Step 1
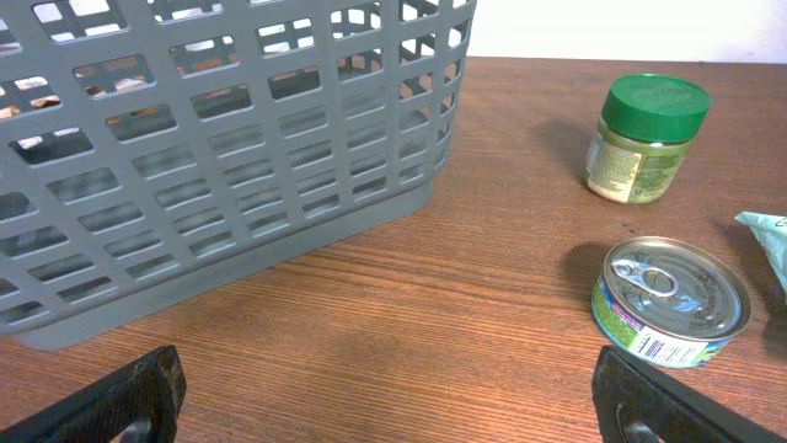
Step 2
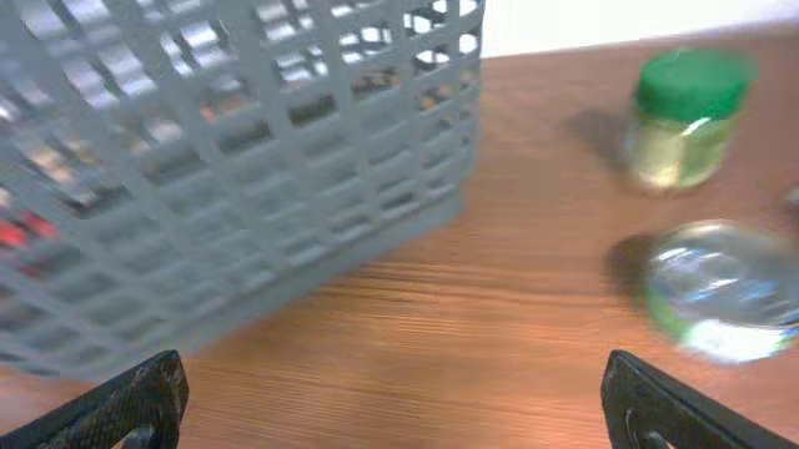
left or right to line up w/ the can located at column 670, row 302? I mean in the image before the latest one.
Right
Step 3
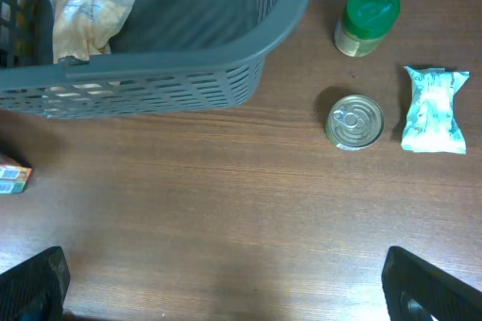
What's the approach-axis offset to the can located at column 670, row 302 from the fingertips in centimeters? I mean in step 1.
11.7 centimeters
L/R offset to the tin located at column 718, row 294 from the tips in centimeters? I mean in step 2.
Right: 17.2 centimeters
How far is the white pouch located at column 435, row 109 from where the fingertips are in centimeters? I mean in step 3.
44.0 centimeters
